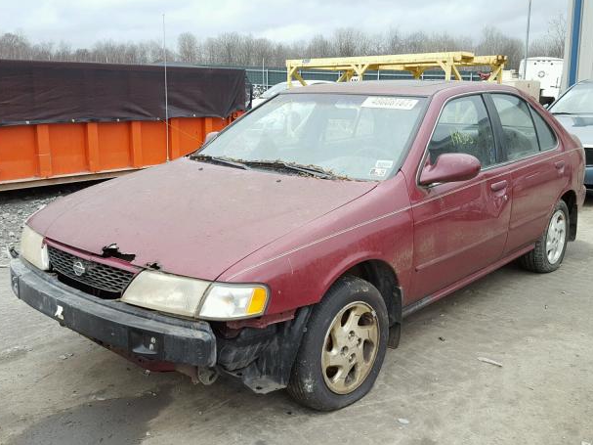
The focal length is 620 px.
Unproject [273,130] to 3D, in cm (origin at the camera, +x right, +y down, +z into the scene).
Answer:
(-16, -63, 427)

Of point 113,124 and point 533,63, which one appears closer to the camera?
point 113,124

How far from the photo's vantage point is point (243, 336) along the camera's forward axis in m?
2.74

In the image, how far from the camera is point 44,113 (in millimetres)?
7929

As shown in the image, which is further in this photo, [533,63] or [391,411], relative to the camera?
[533,63]

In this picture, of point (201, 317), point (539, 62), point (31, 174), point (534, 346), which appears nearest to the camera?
point (201, 317)

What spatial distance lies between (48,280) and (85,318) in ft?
1.61

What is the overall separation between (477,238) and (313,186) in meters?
1.32

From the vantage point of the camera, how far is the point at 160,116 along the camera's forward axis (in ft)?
30.5

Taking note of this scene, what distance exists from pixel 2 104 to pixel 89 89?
1210 millimetres

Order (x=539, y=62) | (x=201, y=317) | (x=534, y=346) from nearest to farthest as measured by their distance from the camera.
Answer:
(x=201, y=317) → (x=534, y=346) → (x=539, y=62)

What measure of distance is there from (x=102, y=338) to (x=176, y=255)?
1.65 feet

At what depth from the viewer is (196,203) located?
10.9ft

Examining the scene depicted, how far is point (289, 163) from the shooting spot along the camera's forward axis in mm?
3851

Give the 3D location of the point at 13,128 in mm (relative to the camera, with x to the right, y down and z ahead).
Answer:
(-3509, -1161, 7714)

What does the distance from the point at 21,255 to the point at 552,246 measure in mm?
4330

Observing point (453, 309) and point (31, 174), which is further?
point (31, 174)

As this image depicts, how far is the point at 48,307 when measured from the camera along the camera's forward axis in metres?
3.04

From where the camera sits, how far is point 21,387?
3.49 m

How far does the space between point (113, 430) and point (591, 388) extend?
2.61m

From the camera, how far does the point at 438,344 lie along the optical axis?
4.07 metres

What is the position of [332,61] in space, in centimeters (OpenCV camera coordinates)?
(85, -380, 1466)

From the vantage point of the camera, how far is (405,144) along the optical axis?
145 inches
